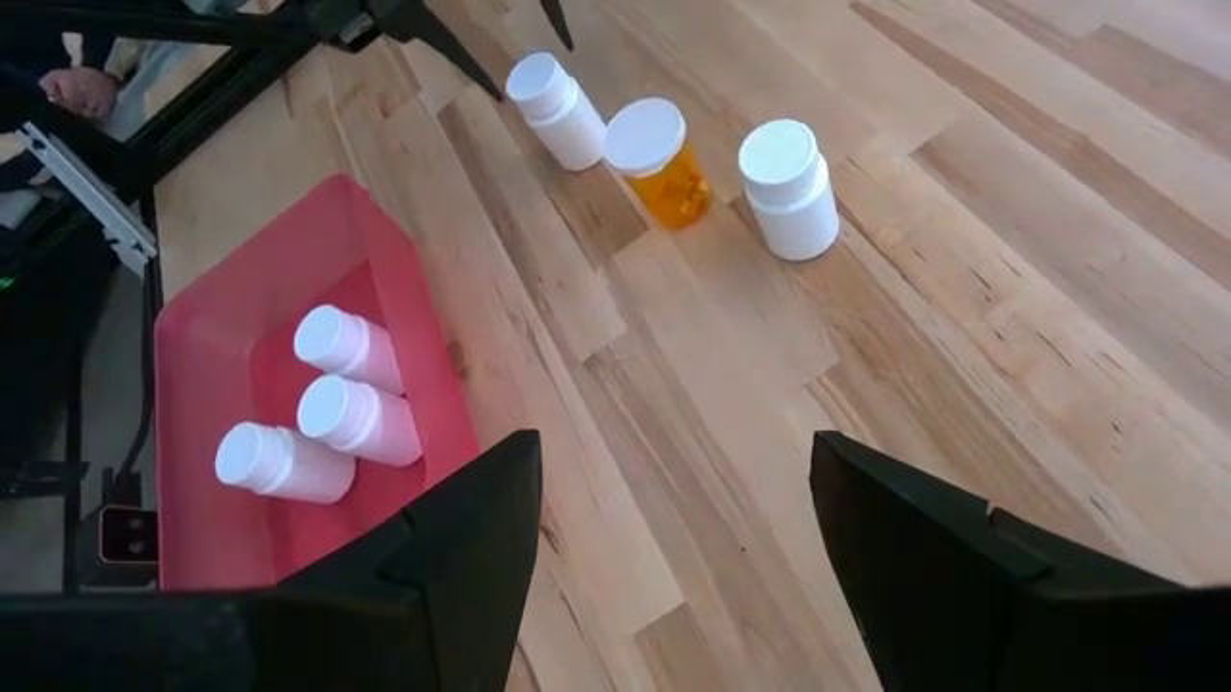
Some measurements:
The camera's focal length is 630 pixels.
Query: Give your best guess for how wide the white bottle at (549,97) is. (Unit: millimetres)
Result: 38 mm
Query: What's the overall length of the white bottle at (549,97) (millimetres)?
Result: 77 mm
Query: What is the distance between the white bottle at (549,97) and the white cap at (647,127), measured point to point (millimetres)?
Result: 77 mm
